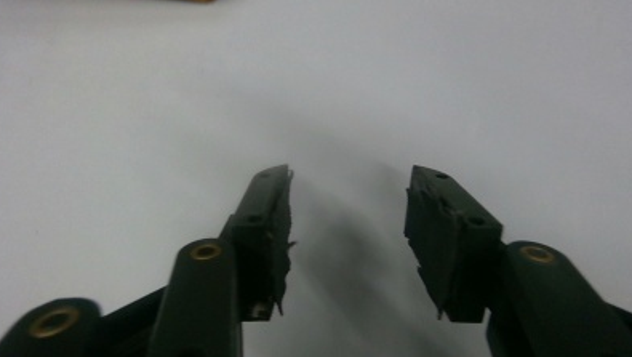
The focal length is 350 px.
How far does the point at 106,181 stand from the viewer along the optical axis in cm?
12.9

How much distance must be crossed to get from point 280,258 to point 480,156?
3.83 inches

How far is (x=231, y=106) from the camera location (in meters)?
0.146

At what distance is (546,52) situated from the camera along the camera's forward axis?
0.533ft

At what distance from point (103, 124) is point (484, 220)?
0.468ft

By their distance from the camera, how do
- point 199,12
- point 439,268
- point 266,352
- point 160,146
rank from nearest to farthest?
1. point 439,268
2. point 266,352
3. point 160,146
4. point 199,12

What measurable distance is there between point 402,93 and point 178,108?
95 mm

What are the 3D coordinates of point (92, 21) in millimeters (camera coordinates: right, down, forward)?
(-107, -75, 164)

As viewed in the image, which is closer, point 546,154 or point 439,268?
point 439,268

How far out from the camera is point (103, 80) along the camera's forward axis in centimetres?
15.0

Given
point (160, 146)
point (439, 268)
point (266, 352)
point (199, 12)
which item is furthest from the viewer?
point (199, 12)

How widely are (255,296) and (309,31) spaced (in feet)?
0.429

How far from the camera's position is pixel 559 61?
0.525 ft

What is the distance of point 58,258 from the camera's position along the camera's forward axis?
0.384 ft

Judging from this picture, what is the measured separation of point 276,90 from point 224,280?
0.104m

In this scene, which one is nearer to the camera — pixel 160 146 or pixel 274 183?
pixel 274 183

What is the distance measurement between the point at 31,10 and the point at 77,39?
0.106 feet

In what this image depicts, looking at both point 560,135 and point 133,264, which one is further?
point 560,135

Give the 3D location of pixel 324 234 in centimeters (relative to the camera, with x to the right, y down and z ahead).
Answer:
(0.3, 2.0, 12.3)

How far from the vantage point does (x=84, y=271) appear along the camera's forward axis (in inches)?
4.54

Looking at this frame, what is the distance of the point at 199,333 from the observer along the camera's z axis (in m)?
0.051

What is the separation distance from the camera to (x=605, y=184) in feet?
0.439

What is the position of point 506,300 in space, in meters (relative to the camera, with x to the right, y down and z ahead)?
(0.036, 0.023, 0.065)
